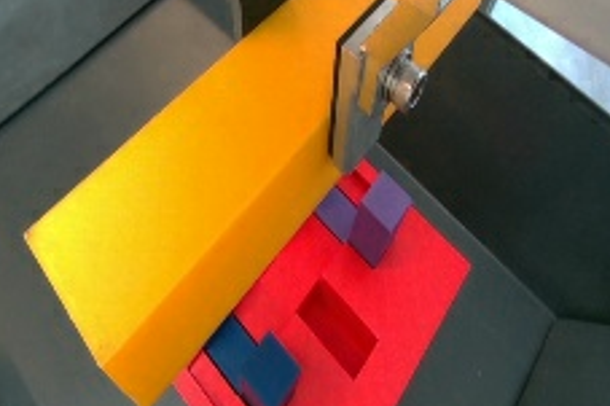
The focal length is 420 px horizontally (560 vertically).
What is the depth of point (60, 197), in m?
0.436
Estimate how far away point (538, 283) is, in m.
0.412
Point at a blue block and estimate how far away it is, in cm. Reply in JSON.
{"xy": [270, 375], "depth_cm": 27.6}
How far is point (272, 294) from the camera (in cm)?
36.4
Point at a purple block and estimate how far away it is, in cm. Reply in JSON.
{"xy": [385, 205], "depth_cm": 32.8}
